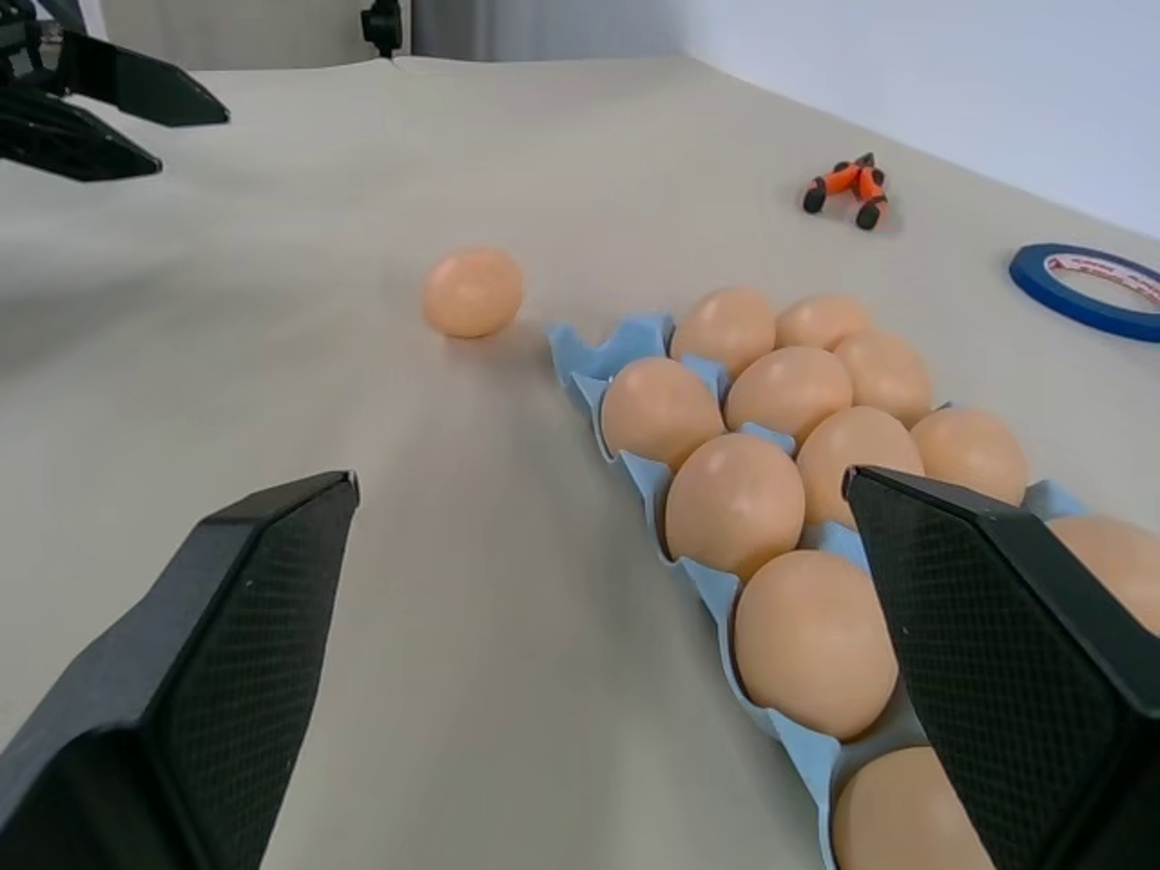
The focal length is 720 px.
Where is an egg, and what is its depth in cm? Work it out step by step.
Pixel: (472, 294)
Opposite edges: (423, 294), (522, 294)
Span in pixels = 522 − 423 = 99 px
Real span ≈ 4.4 cm
Distance = focal length × real span ÷ span in pixels = 720 × 4.4 ÷ 99 = 32.0 cm
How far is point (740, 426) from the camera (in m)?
0.25
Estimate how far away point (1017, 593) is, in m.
0.07
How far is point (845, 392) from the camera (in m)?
0.25
